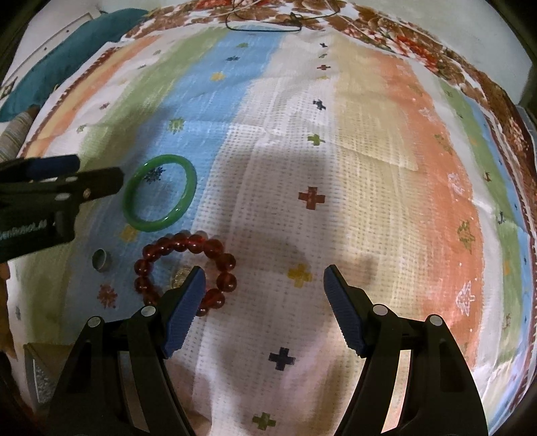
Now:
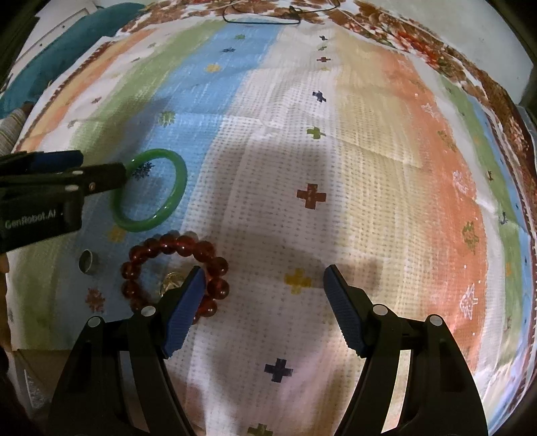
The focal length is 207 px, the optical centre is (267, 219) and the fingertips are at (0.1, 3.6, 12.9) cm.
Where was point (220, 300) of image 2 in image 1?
[228, 293]
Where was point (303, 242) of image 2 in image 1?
[304, 239]
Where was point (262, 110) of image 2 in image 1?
[266, 118]
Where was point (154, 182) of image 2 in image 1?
[166, 186]
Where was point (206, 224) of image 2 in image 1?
[215, 224]
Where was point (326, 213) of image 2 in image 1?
[325, 213]
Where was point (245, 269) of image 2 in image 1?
[251, 265]
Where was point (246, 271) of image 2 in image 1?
[252, 266]
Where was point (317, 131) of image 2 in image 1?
[317, 138]
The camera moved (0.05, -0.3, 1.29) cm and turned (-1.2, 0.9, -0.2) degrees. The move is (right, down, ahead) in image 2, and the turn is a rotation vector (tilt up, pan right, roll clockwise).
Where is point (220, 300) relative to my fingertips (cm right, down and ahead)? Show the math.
Match in image 1: (228, 293)
Lens distortion: too large to triangulate
Depth ≈ 11.6 cm
Right of the camera ≈ -2.9 cm
Down from the camera ≈ 4.9 cm
From the fingertips = (right, down, depth) - fingertips = (-2.9, 4.9, 11.6) - (0.1, 3.6, 12.9) = (-3.0, 1.3, -1.3) cm
Would the fingertips close on that exact spot? maybe
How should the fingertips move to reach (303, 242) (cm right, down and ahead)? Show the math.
Match in image 1: (304, 239)
Lens distortion: small
Without the rotation = (304, 239) rotated by (1.2, -0.9, 0.2) degrees = (301, 235)
Shift in y = 235 - 242 = -7 px, too small to triangulate
Depth ≈ 13.0 cm
Right of the camera = (x - centre x) × depth / focal length = (303 - 267) × 13.0 / 207 = 2.3 cm
Down from the camera = (y - centre y) × depth / focal length = (242 - 219) × 13.0 / 207 = 1.4 cm
From the fingertips = (right, down, depth) - fingertips = (2.3, 1.4, 13.0) - (0.1, 3.6, 12.9) = (2.2, -2.2, 0.1) cm
Would the fingertips close on that exact spot? no
